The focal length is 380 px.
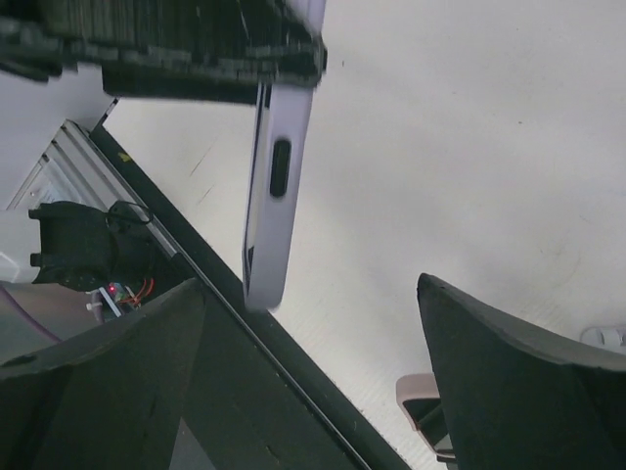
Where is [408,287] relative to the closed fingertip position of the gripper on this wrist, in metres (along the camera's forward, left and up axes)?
(0.226, -0.094, -0.029)

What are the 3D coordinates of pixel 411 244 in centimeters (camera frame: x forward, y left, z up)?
(38.2, -9.7, -0.4)

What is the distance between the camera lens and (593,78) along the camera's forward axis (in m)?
0.34

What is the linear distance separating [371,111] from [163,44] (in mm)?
355

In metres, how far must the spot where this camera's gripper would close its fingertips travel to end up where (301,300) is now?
0.27

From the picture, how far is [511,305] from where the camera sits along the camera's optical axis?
33.9cm

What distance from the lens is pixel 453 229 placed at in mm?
368

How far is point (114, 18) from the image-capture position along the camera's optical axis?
0.09 meters

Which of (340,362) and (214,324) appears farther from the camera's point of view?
(214,324)

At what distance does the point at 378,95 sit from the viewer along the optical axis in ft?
1.39

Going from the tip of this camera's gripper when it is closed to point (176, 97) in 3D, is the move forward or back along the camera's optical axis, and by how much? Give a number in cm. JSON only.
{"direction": "forward", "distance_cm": 2.0}

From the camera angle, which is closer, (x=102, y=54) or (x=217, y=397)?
(x=102, y=54)

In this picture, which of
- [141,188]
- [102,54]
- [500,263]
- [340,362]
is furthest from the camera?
[141,188]

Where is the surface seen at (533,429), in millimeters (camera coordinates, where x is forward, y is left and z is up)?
(71, -42, -36)

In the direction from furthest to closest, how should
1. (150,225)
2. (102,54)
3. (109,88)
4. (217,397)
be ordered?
(150,225), (217,397), (109,88), (102,54)

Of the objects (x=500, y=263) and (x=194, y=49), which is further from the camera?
(x=500, y=263)

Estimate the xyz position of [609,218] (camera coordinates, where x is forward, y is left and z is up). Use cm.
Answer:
(32.0, -25.1, 1.8)

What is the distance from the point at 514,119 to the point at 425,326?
1.006 ft

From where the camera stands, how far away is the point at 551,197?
1.115 feet

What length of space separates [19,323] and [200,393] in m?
0.38

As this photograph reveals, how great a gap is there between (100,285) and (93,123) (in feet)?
1.25

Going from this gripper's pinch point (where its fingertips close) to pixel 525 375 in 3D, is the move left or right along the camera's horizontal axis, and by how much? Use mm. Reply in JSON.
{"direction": "right", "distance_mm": 43}

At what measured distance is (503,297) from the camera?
0.34m

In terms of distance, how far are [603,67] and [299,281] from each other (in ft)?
1.16

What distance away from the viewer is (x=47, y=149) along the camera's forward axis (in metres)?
0.64

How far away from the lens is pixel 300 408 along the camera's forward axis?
0.40 meters

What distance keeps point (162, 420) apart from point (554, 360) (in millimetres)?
100
